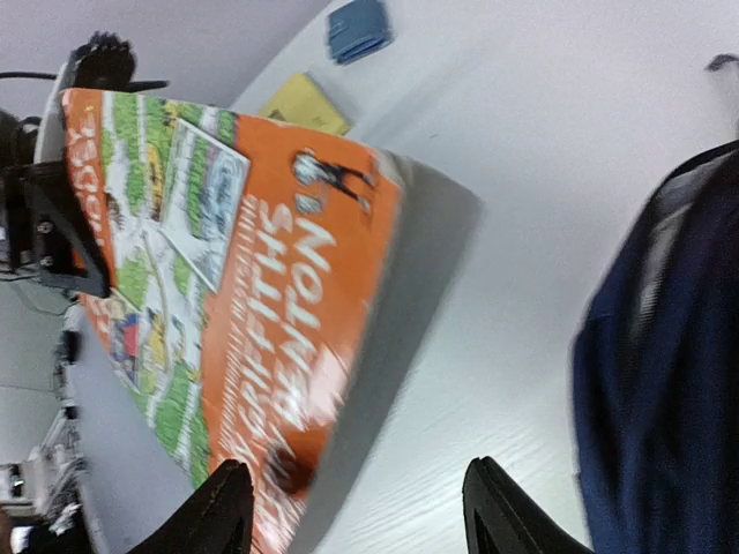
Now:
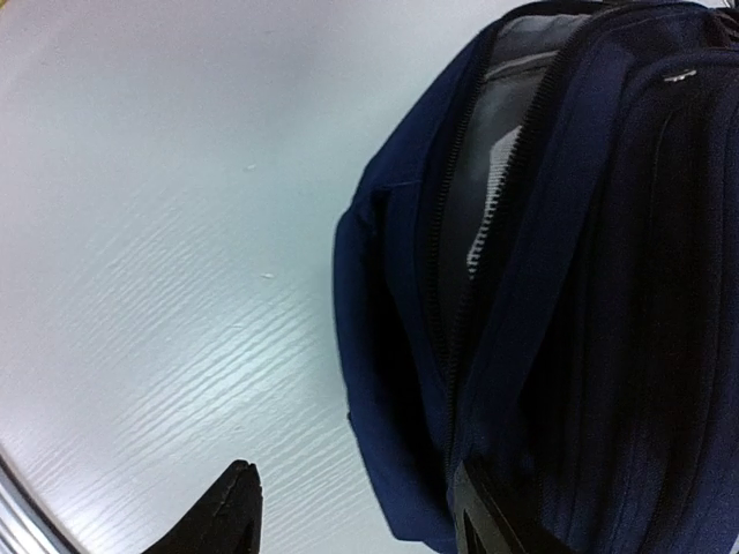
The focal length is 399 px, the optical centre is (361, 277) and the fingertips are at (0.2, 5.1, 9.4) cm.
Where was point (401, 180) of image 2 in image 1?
[605, 313]
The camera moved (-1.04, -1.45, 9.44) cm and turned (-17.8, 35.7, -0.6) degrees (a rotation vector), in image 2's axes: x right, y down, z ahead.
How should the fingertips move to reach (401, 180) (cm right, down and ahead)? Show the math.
Match in image 1: (605, 313)
Lens distortion: too large to triangulate
Depth by eye ≈ 12.4 cm
Right of the camera = (x - centre x) · depth / focal length = (401 - 361) · 12.4 / 399 = 1.2 cm
Down from the camera = (y - centre y) · depth / focal length = (180 - 277) · 12.4 / 399 = -3.0 cm
Offset = (right, down, depth) - fingertips = (1.2, -3.0, 12.4) - (0.2, 5.1, 9.4) = (1.0, -8.1, 3.0) cm
Between the fingers? no
